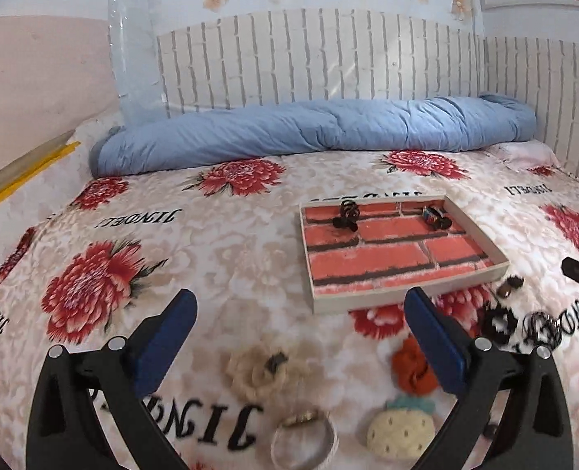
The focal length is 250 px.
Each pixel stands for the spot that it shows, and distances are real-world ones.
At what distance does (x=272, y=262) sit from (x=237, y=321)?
121mm

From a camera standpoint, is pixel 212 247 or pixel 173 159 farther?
pixel 173 159

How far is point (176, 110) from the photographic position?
1087 millimetres

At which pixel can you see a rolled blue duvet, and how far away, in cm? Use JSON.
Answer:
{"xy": [320, 132], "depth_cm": 78.5}

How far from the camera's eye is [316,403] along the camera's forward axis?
0.217 meters

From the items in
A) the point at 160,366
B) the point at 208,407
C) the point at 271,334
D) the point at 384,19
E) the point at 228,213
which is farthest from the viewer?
the point at 384,19

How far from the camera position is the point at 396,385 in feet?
0.717

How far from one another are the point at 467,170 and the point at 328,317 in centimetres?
69.1

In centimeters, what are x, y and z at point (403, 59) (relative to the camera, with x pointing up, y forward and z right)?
(88.2, 95.9, 57.0)

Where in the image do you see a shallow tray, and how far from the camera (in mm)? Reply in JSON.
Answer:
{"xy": [388, 254], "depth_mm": 388}

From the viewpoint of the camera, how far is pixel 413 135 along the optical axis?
77.2cm

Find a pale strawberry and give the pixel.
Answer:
(400, 430)

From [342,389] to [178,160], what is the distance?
2.739 ft

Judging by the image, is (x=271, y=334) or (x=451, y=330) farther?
(x=271, y=334)

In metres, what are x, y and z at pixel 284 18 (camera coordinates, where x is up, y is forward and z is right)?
(0.995, 0.853, -0.035)

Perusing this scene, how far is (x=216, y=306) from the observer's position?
0.329 metres

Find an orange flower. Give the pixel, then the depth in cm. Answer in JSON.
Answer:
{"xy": [414, 369], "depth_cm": 20.6}

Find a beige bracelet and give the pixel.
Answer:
(305, 447)

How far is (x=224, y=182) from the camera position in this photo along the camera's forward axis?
2.183 ft

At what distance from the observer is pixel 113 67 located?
0.821m

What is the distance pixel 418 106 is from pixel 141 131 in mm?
1128

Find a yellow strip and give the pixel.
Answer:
[17, 185]

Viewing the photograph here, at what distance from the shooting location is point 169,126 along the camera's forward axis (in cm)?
82.9
